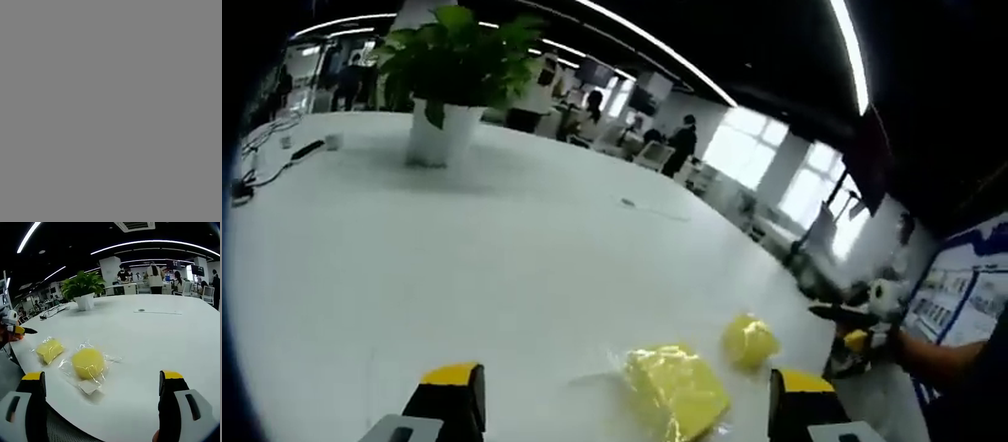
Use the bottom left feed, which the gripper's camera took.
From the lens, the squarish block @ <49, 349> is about 0.282 m away.
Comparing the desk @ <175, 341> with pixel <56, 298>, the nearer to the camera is the desk @ <175, 341>.
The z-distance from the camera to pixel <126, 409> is 0.136 m.
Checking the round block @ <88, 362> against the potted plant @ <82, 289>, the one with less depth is the round block.
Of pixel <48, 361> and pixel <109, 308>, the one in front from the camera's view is pixel <48, 361>.
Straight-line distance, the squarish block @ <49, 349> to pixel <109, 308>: 0.516 m.
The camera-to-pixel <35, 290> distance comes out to 4.327 m.
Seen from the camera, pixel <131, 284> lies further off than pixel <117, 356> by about 2.487 m.
